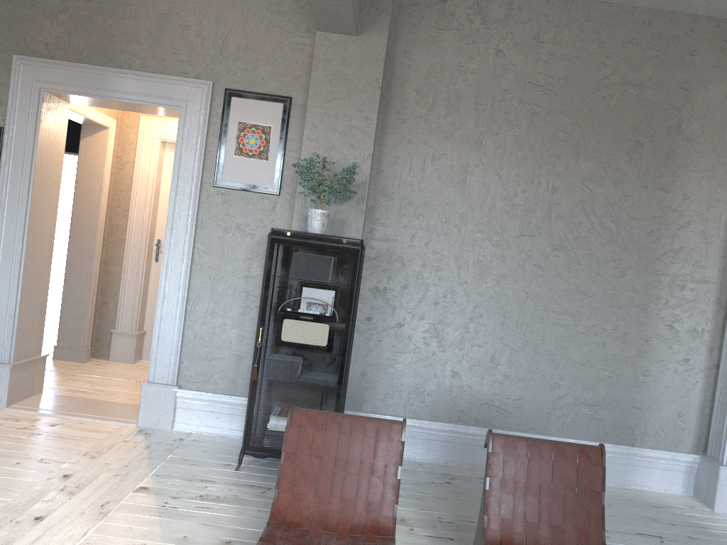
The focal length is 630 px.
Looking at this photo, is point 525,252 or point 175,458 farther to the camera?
point 525,252

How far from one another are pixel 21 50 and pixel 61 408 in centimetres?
248

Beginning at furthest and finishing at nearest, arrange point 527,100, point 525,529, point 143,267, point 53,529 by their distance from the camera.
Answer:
point 143,267, point 527,100, point 53,529, point 525,529

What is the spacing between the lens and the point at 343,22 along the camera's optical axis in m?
3.86

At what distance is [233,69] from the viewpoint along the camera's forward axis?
14.1 ft

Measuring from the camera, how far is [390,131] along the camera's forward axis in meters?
4.31

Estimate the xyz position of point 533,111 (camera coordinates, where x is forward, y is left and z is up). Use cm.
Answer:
(432, -98, 110)

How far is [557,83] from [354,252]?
1896 mm

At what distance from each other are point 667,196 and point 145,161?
4645mm

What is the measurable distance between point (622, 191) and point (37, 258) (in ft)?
13.6

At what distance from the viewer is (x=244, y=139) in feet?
14.1

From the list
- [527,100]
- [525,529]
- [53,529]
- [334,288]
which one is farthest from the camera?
[527,100]

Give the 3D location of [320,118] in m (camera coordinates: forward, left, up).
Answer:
(4.11, 0.46, 1.01)

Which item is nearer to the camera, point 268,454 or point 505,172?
point 268,454

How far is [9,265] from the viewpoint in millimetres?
4296

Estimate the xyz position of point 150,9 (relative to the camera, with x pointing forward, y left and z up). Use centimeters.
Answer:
(426, 163, 178)

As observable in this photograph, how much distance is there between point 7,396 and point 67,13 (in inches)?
104

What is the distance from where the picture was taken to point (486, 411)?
4.39 metres

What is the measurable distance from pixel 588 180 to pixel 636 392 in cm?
151

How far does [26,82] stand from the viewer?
425cm

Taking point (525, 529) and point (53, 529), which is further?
point (53, 529)

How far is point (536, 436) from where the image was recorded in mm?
4347

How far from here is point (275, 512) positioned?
98.0 inches
